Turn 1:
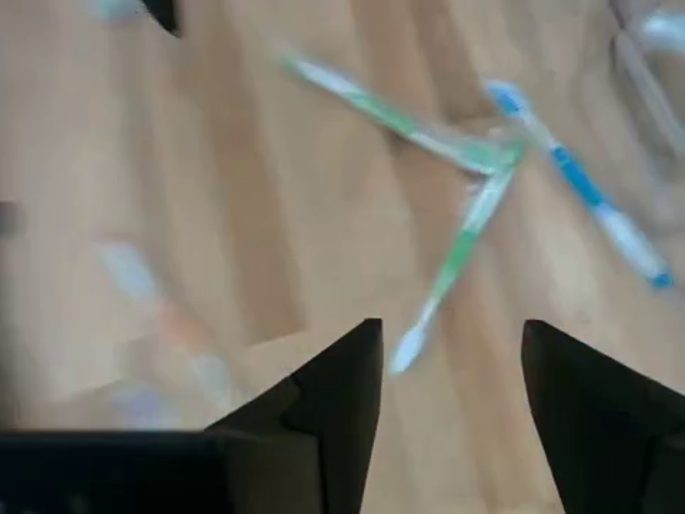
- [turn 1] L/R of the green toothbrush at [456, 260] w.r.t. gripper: Right
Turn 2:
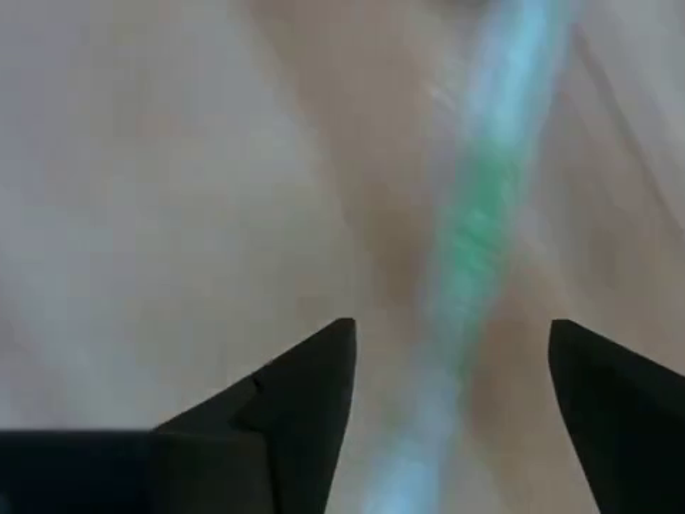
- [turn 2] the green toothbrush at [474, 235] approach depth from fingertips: 25 mm
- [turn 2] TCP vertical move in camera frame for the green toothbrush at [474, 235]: Up
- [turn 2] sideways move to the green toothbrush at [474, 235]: 7 mm to the right
